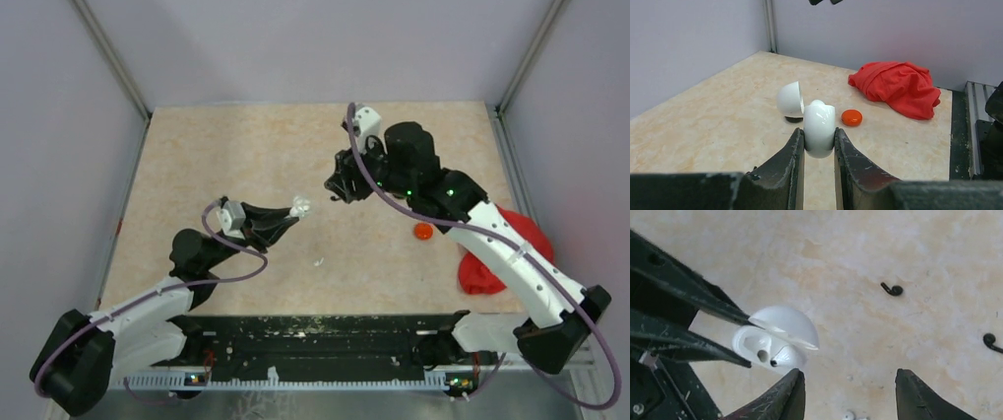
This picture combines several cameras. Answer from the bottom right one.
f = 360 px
| the white earbud located at (855, 419) camera depth | 44.8 centimeters |
